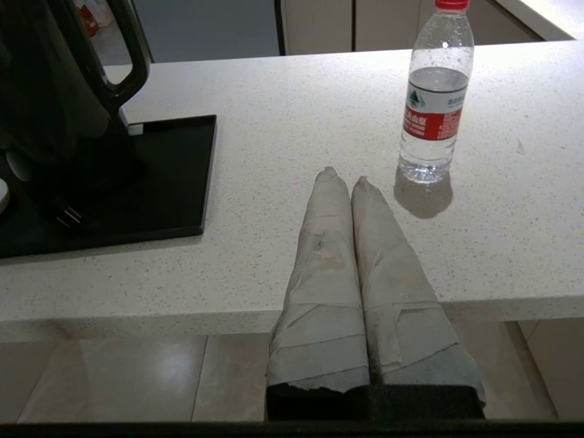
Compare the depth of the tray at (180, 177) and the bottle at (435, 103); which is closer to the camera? The bottle is closer to the camera.
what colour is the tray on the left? it's black
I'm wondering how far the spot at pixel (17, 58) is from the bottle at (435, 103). Roughly 40.6 cm.
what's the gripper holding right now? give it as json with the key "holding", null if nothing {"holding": null}
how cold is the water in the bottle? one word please unknown
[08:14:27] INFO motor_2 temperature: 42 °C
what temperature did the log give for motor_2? 42 °C
